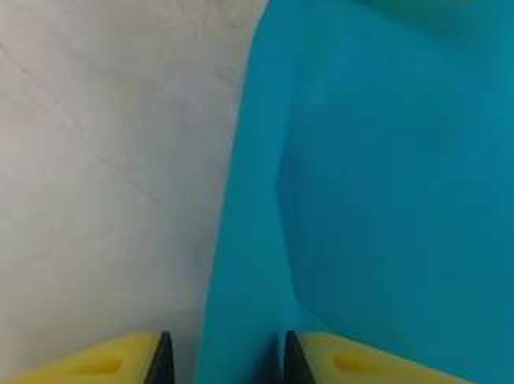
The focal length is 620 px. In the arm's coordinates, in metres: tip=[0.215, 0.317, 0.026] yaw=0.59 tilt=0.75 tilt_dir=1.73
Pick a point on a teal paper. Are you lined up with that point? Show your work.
Teal paper: at (435, 151)
Where the gripper would land if lowered straight down: (229, 364)
Offset right in the picture: about 0.046 m
Offset up in the picture: about 0.037 m
Picture right, in the arm's axes = (cos(yaw), sin(yaw)) = (cos(0.59), sin(0.59)) = (0.831, 0.556)
Picture up, in the arm's axes = (-sin(yaw), cos(yaw)) = (-0.556, 0.831)
Move = offset right * picture right + offset up * picture up = 0.046 * (0.831, 0.556) + 0.037 * (-0.556, 0.831) = (0.018, 0.056) m
Goal = tip + move = (0.215, 0.317) + (0.018, 0.056) = (0.233, 0.373) m
Length of the move = sqrt(0.018^2 + 0.056^2) = 0.059 m
Lined up (within 0.02 m)? 0.059 >= 0.02, so no
